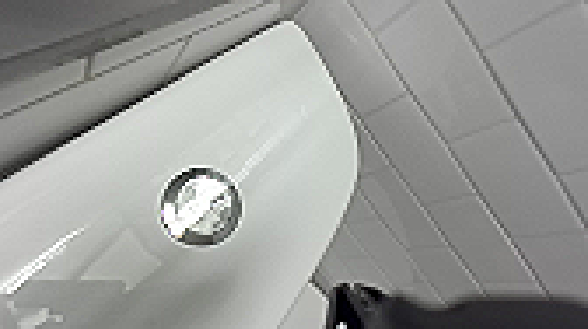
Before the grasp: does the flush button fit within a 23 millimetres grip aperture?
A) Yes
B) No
B) No
